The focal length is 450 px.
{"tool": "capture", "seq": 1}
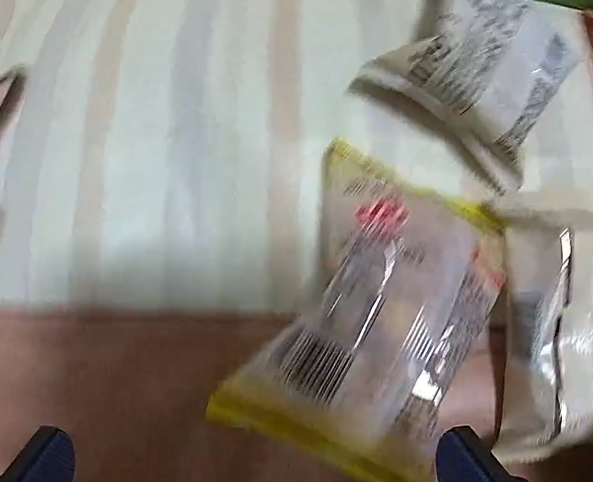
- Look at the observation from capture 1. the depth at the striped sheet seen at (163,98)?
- 16.9 centimeters.
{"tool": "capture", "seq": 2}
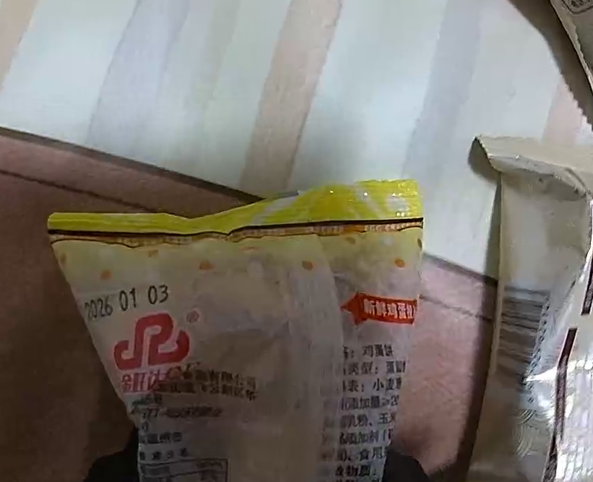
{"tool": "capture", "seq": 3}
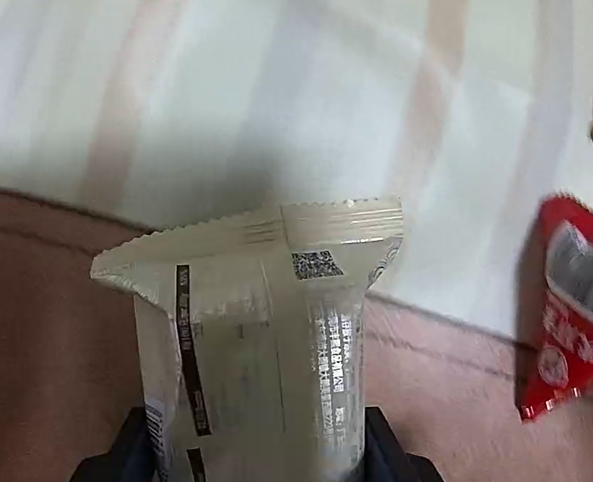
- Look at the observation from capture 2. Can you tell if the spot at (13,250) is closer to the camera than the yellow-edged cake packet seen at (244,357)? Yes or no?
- No.
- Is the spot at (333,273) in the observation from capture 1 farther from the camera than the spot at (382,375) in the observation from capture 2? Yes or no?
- Yes.
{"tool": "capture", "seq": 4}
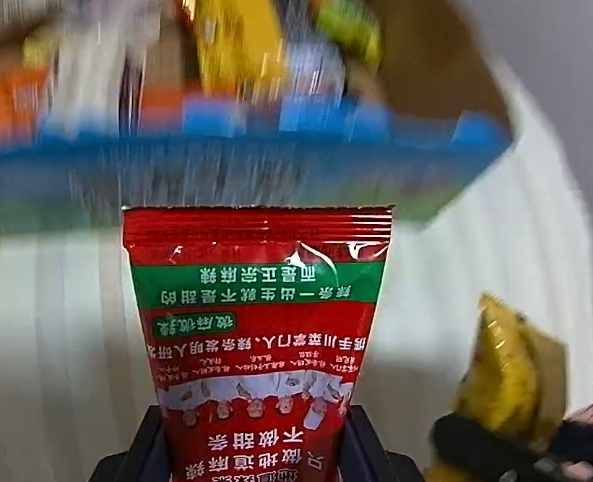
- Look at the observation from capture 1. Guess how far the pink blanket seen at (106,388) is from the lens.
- 15.6 centimeters.
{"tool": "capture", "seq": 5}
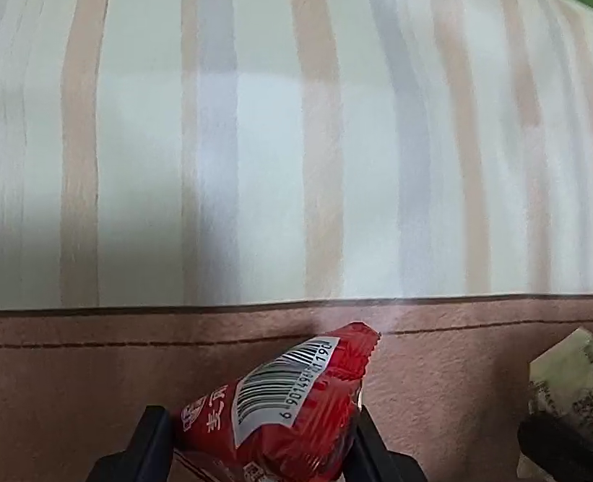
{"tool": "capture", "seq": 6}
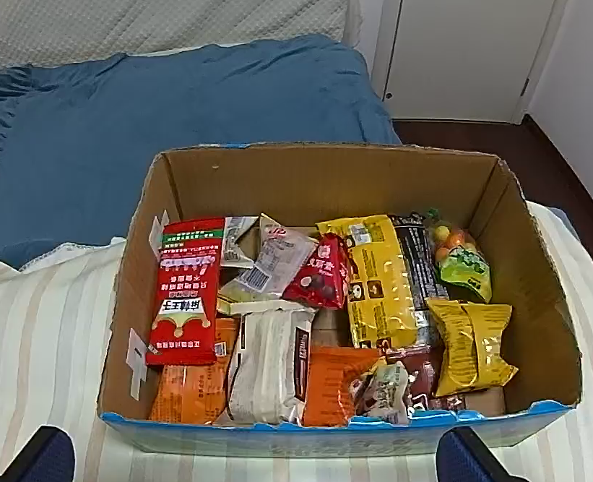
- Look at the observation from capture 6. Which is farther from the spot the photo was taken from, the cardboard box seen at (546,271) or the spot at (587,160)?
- The spot at (587,160).
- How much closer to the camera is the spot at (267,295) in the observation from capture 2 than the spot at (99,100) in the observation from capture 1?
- 7.9 centimeters.
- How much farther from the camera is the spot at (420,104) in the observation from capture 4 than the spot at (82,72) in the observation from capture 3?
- 23.8 centimeters.
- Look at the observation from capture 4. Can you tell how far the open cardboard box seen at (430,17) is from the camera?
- 31.8 centimeters.
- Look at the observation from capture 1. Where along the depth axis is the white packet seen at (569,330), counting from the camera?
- 13.6 centimeters.
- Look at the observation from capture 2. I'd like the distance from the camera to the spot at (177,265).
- 9.2 centimeters.
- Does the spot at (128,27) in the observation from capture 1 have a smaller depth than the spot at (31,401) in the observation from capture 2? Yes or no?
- No.
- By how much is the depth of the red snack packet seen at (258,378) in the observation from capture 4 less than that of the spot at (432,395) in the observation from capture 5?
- 5.4 centimeters.
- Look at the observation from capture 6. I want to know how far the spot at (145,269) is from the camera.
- 35.1 centimeters.
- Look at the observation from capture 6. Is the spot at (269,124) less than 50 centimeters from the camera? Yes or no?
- No.
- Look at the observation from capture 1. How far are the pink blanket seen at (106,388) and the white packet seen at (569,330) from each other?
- 17.5 centimeters.
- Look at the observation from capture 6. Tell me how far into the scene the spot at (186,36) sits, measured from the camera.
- 142.3 centimeters.
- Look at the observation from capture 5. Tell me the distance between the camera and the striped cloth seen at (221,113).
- 13.7 centimeters.
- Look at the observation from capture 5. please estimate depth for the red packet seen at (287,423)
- 8.7 centimeters.
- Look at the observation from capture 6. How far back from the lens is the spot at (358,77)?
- 135.5 centimeters.
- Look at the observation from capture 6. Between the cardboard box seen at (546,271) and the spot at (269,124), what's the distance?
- 93.9 centimeters.
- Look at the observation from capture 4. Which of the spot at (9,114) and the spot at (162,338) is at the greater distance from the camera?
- The spot at (9,114).
